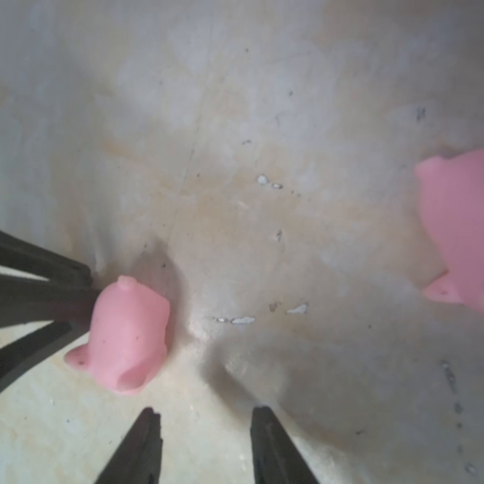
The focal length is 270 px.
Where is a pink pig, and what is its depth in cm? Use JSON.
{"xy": [122, 355], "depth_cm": 10.0}
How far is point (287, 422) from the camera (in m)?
0.106
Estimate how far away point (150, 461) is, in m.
0.077
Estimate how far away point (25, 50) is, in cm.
14.1
